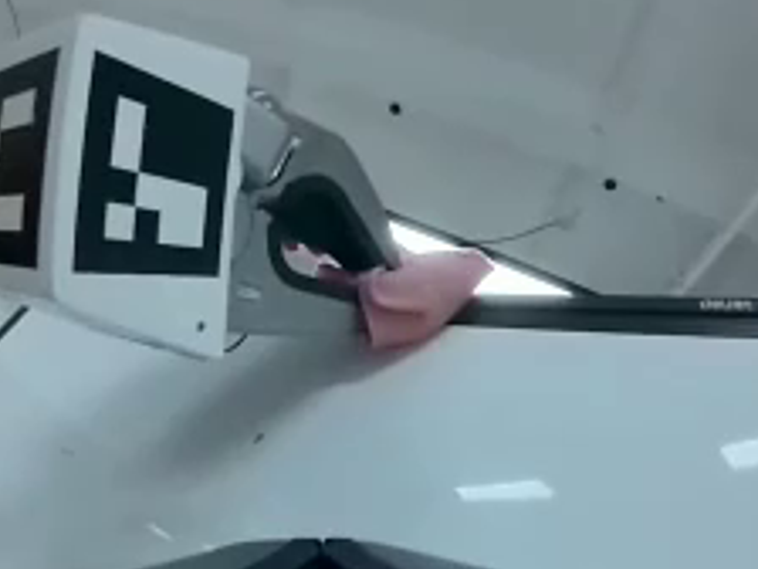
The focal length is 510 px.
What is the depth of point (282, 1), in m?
2.29
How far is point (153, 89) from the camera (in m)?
0.12
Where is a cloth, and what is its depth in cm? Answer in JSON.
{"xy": [421, 292], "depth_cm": 23.9}
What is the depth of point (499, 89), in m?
2.13
